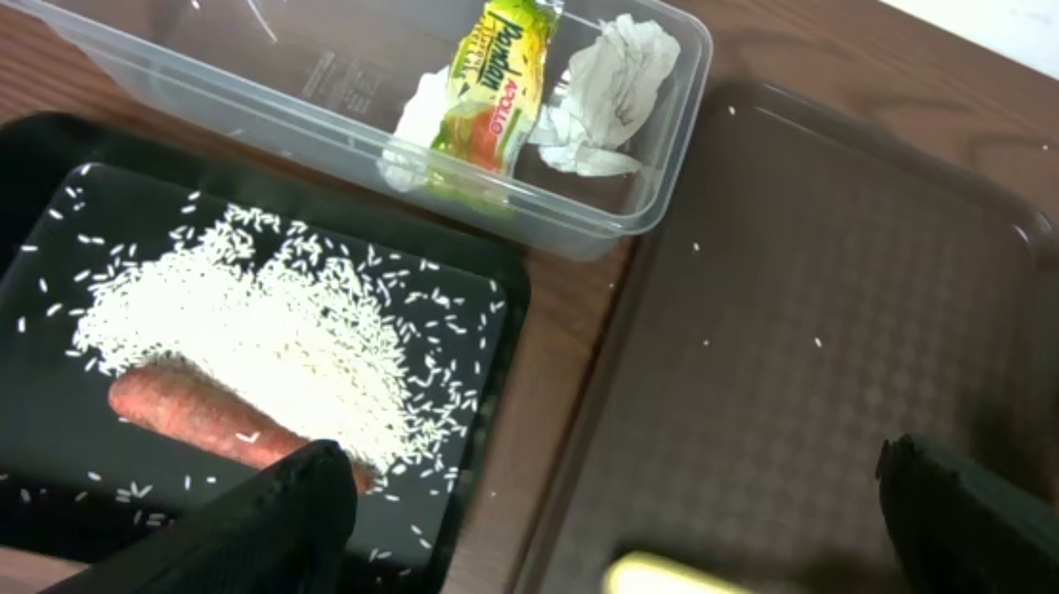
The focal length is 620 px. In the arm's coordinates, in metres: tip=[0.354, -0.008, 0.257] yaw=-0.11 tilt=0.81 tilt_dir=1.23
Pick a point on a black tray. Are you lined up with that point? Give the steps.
Black tray: pixel (54, 526)
Going straight down, the gripper lands at: (497, 460)
Gap right in the picture: about -0.203 m
Gap up in the picture: about -0.032 m
Picture right, in the arm's axes = (cos(yaw), sin(yaw)) = (cos(-0.11), sin(-0.11)) = (0.994, -0.110)
Picture up, in the arm's axes = (-sin(yaw), cos(yaw)) = (0.110, 0.994)
Move = gap right * picture right + gap up * picture up = -0.203 * (0.994, -0.110) + (-0.032) * (0.110, 0.994) = (-0.205, -0.009) m
Target = tip + move = (0.354, -0.008) + (-0.205, -0.009) = (0.149, -0.017) m
Length of the move = sqrt((-0.205)^2 + (-0.009)^2) = 0.205 m
Lined up (within 0.02 m)? 0.205 >= 0.02, so no
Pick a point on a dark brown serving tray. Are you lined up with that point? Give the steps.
Dark brown serving tray: pixel (843, 314)
Going straight down, the gripper lands at: (497, 460)
Gap right in the picture: about 0.218 m
Gap up in the picture: about 0.094 m
Picture right, in the arm's axes = (cos(yaw), sin(yaw)) = (cos(-0.11), sin(-0.11)) = (0.994, -0.110)
Picture up, in the arm's axes = (-sin(yaw), cos(yaw)) = (0.110, 0.994)
Move = gap right * picture right + gap up * picture up = 0.218 * (0.994, -0.110) + 0.094 * (0.110, 0.994) = (0.227, 0.069) m
Target = tip + move = (0.354, -0.008) + (0.227, 0.069) = (0.581, 0.061) m
Length of the move = sqrt(0.227^2 + 0.069^2) = 0.237 m
Lined up (within 0.02 m)? 0.237 >= 0.02, so no
